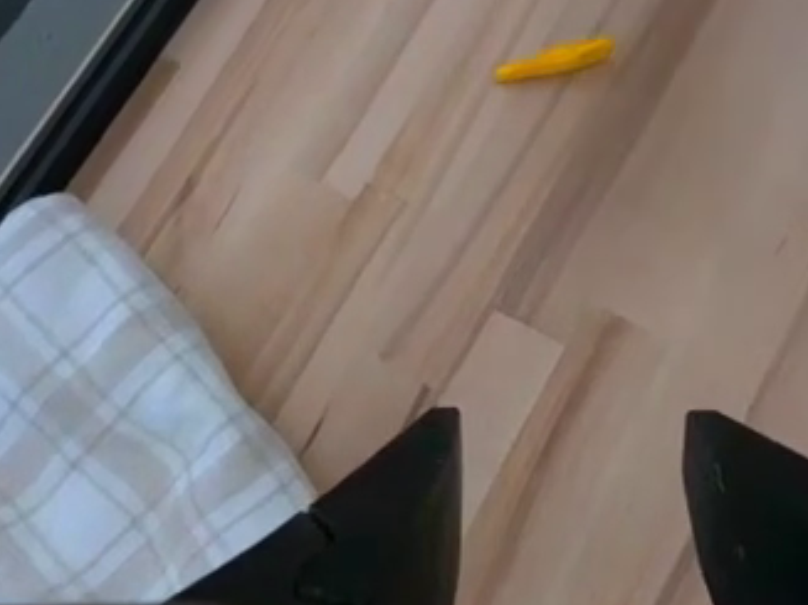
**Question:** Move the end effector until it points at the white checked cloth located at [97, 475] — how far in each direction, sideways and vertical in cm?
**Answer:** 19.8 cm to the left, then 14.0 cm down.

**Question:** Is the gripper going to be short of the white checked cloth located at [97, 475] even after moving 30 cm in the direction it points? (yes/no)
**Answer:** No.

